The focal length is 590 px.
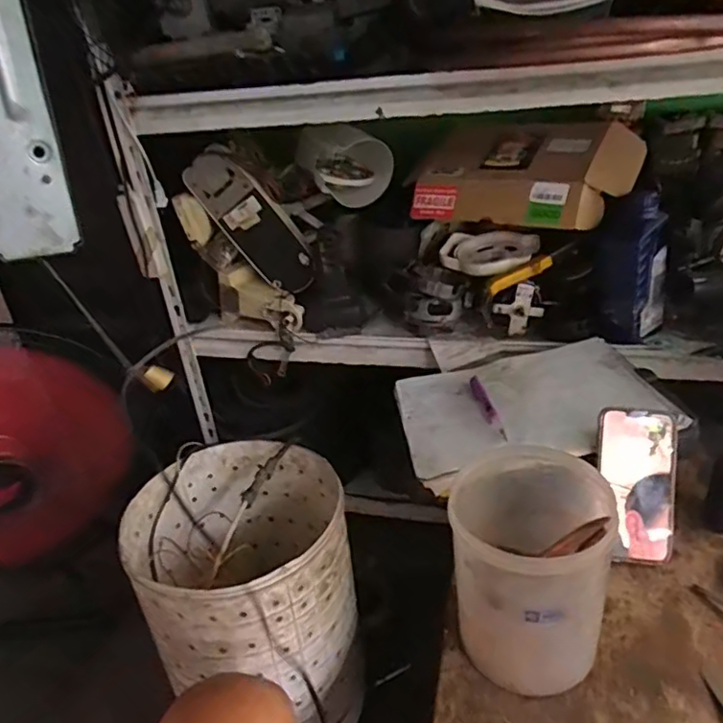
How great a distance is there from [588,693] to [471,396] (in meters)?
0.379

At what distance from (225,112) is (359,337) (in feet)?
1.280

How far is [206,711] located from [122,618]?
0.843m

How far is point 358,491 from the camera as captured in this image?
3.672 feet

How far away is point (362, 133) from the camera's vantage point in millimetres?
1006

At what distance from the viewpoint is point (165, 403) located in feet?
3.594

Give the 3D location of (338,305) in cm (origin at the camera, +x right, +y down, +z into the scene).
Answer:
(-4.0, -9.6, 100.9)

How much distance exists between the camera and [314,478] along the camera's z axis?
797 mm

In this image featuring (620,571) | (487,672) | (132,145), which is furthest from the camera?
(132,145)

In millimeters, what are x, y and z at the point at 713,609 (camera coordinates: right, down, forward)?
(347, 244, 578)

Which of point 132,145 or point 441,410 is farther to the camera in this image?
point 132,145

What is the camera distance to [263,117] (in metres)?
0.798

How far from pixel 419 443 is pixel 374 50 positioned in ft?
1.706

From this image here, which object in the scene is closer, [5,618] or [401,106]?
[401,106]

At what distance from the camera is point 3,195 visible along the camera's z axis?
0.525 meters

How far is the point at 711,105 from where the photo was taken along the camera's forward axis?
0.956m

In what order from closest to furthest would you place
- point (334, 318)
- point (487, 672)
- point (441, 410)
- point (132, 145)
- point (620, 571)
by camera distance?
1. point (487, 672)
2. point (620, 571)
3. point (441, 410)
4. point (132, 145)
5. point (334, 318)

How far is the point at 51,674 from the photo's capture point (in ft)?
3.597

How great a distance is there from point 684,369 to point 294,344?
0.592 m

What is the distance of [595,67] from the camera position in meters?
0.678

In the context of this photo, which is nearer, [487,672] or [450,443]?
[487,672]

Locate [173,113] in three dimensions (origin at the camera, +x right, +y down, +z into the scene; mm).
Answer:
(-268, -353, 837)

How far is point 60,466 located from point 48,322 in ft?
1.016
